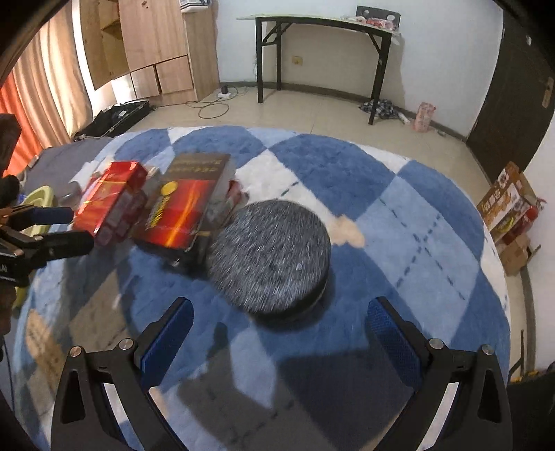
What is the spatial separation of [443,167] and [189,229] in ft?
5.632

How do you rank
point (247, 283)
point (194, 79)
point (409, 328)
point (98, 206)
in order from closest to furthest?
point (409, 328)
point (247, 283)
point (98, 206)
point (194, 79)

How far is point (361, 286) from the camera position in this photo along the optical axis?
16.5 centimetres

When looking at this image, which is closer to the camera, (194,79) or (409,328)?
(409,328)

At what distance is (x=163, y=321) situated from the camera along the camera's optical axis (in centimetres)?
8.3

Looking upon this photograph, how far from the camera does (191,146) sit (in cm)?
28.0

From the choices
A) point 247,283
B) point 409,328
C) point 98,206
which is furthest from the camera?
point 98,206

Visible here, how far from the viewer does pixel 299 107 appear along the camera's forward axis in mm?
1428

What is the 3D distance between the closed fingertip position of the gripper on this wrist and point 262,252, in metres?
0.032

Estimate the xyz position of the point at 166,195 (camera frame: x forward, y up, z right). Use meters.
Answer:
(0.161, 0.039, -0.091)

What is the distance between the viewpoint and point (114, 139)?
13.08 inches

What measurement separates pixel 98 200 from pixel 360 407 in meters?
0.314

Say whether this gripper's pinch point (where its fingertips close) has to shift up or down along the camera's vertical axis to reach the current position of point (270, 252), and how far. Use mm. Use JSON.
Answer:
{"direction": "up", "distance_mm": 31}

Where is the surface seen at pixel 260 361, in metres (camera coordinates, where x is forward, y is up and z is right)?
(0.144, -0.088, -0.012)

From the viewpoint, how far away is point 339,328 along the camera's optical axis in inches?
5.94

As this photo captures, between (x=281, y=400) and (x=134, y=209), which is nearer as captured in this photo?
(x=281, y=400)

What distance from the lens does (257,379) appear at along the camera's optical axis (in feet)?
0.451

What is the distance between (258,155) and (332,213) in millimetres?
120

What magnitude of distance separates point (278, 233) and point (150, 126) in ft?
6.138

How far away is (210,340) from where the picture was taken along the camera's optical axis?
0.154m

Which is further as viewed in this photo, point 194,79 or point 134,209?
point 194,79

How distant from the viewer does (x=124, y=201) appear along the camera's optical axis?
18.8 cm

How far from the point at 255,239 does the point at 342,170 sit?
15.5cm

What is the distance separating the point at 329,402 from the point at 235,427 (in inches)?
2.90

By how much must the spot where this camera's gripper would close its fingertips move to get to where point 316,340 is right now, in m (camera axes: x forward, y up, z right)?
(0.019, -0.036, 0.029)

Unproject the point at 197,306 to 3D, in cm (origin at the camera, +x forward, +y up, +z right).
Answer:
(16.9, -5.3, -6.6)

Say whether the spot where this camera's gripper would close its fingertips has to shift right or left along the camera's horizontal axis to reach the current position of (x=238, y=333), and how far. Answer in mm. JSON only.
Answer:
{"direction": "left", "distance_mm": 30}
